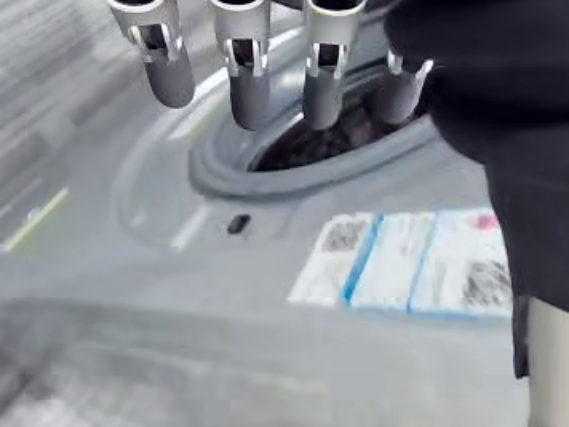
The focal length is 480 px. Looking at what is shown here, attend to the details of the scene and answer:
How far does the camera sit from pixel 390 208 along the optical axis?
0.858 feet

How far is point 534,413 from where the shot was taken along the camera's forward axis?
9.7 cm

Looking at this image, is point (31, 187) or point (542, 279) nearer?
point (542, 279)

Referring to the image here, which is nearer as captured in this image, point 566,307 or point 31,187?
point 566,307

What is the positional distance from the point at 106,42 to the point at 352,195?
556 millimetres

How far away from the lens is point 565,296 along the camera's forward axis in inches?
2.83

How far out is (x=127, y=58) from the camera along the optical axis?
2.368 ft

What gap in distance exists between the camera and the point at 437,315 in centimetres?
19.8

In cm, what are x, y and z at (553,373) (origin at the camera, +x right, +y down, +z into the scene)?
(4.8, 2.9, 8.3)

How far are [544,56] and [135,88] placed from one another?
2.422 feet

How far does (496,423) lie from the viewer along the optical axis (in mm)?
211

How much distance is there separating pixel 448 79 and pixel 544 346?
0.05 m

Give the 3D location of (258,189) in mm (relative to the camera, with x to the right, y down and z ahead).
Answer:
(-19, -18, 357)

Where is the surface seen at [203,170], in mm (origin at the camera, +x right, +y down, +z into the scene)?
(-71, -39, 442)

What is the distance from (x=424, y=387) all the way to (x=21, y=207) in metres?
0.54

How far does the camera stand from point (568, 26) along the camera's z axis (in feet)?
0.15

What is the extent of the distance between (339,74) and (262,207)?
17.1 centimetres

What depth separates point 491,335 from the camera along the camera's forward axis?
0.18 metres

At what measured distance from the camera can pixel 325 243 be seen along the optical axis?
27.3 centimetres
